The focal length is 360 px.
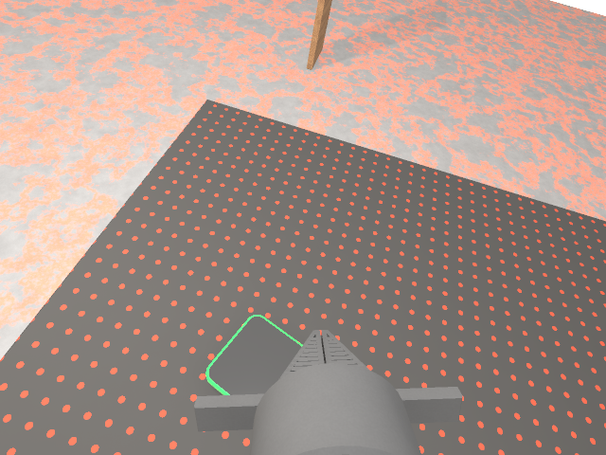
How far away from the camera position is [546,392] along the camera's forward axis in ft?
1.08

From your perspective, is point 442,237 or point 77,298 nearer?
point 77,298

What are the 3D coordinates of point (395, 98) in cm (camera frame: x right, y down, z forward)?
(53.6, -75.1, 210.9)

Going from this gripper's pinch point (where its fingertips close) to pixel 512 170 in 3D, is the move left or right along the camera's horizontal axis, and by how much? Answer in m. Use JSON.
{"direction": "right", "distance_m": 1.074}

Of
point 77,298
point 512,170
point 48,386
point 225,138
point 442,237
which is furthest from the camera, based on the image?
point 512,170

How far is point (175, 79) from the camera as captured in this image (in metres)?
1.89

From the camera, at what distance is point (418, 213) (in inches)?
17.18

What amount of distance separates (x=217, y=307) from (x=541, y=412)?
11.74 inches

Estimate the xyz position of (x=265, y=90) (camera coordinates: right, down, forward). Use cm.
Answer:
(-20.1, -73.5, 195.1)

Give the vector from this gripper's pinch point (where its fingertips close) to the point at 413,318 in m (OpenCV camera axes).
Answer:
(0.097, 0.029, 0.159)

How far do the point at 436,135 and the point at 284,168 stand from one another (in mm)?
1735

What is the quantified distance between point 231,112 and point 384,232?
0.26 meters

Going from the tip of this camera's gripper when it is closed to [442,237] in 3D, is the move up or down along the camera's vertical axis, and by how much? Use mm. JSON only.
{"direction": "up", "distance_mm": 47}

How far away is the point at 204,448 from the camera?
0.26 m

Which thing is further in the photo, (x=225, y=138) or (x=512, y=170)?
(x=512, y=170)

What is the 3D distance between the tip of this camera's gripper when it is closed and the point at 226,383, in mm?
130

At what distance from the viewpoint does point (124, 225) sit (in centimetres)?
36.3

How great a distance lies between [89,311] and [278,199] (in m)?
0.21

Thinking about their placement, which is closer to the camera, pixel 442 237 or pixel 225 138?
pixel 442 237

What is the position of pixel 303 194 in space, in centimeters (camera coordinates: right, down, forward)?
(0.1, -3.8, 42.5)

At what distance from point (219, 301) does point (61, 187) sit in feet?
4.44

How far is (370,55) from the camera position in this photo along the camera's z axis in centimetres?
236.9

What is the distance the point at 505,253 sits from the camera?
42.0 centimetres

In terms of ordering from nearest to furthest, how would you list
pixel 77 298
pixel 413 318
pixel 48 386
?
1. pixel 48 386
2. pixel 77 298
3. pixel 413 318

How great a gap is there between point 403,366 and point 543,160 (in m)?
2.11

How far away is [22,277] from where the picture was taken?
1.15 m

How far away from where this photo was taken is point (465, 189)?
47.7 cm
